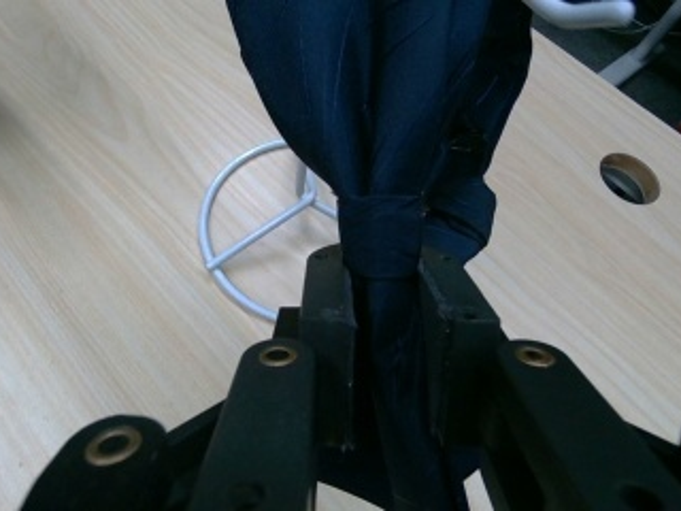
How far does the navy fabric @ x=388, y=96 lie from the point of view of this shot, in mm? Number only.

81

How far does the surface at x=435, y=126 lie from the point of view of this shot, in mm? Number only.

84

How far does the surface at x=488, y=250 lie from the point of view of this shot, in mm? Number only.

307

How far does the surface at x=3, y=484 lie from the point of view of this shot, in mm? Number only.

209

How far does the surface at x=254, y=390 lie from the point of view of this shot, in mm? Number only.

64

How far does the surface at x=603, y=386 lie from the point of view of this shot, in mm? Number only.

275

